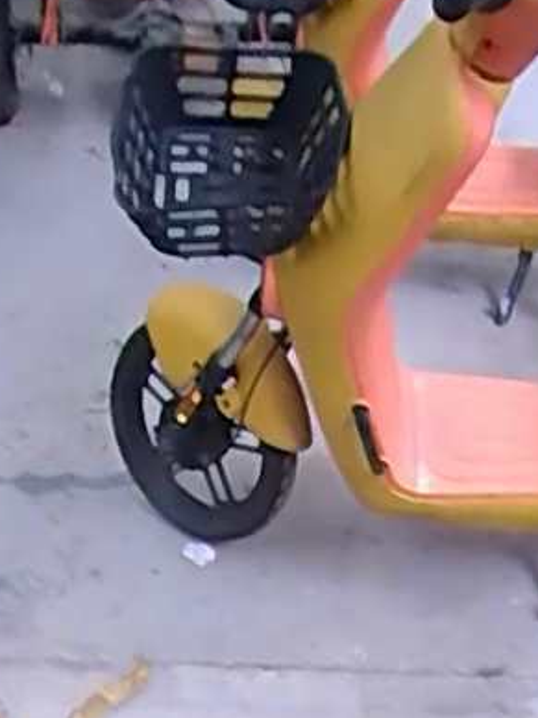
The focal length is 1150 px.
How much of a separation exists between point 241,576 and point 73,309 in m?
0.717

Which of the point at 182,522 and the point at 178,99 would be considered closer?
the point at 178,99

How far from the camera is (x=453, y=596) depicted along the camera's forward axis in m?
2.354

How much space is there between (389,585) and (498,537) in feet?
1.032

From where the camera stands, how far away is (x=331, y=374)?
1.724 m

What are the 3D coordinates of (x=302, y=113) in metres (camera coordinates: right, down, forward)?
(0.040, -0.303, 1.496)

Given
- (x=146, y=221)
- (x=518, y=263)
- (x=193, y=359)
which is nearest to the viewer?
(x=146, y=221)

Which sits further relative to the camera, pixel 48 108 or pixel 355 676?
pixel 48 108

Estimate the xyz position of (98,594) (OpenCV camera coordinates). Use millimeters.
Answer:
(-313, 433, 2071)

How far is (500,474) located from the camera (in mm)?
2094

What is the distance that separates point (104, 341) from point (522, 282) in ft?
3.344

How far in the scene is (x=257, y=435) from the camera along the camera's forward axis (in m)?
1.976

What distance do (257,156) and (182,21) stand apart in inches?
33.11

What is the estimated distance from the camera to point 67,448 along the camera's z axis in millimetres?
2214

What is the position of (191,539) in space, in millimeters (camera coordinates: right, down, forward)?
(-153, 355, 2239)

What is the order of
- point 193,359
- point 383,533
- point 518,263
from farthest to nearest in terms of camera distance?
point 518,263, point 383,533, point 193,359

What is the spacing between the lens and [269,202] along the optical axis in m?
1.548

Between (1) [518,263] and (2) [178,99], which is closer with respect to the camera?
(2) [178,99]

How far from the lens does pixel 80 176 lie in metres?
2.620

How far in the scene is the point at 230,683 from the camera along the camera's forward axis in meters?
2.077

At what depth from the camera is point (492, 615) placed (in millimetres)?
2318

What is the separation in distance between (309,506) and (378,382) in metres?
0.630

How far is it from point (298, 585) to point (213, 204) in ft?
3.309
